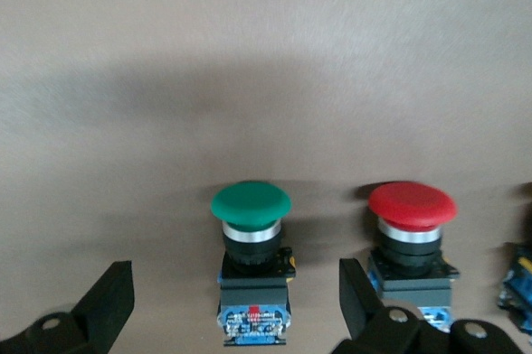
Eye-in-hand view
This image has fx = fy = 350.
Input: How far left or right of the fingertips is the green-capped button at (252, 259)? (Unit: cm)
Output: Estimate: 0.8 centimetres to the right.
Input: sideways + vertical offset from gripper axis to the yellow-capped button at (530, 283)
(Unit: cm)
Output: That's 14.7 centimetres to the right and 1.4 centimetres down.
